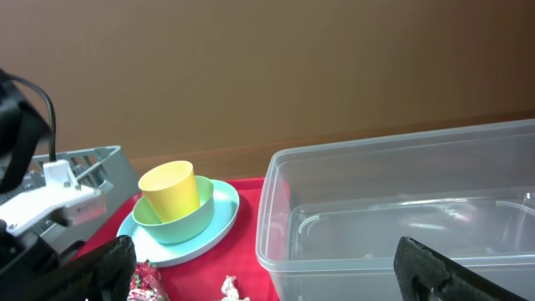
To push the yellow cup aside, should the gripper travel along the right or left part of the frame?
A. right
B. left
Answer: B.
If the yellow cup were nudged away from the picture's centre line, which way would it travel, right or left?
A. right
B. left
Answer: B.
